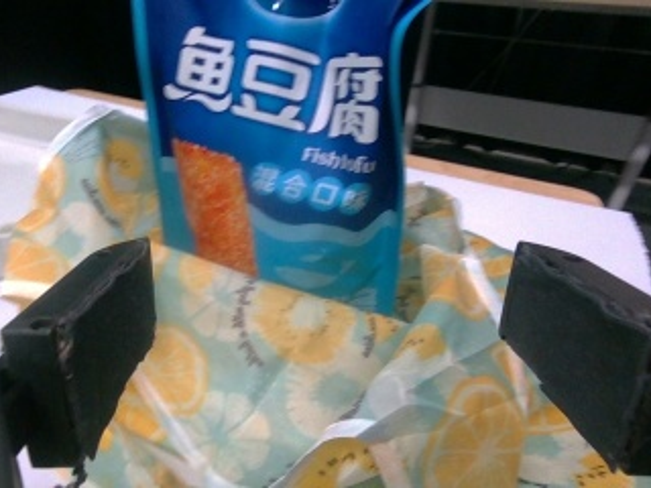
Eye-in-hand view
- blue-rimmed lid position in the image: Blue-rimmed lid not found.
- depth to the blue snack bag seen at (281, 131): 0.206 m.
